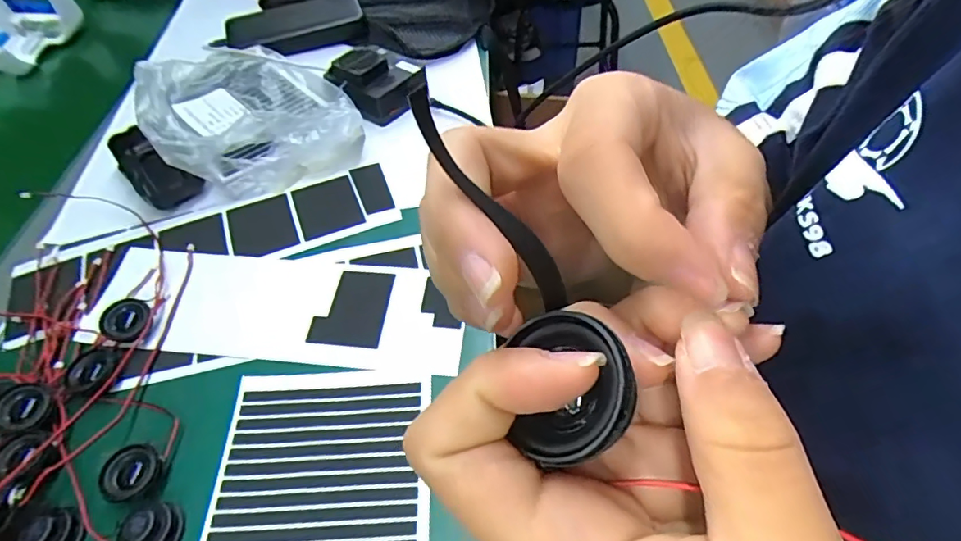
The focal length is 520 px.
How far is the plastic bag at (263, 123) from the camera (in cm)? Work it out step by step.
Edge pixels: (136, 120), (362, 120)
Real size ≈ 21.0 cm
Apparent size = 362 − 136 = 226 px
Distance = focal length × real size ÷ apparent size = 520 × 21.0 ÷ 226 = 48.3 cm
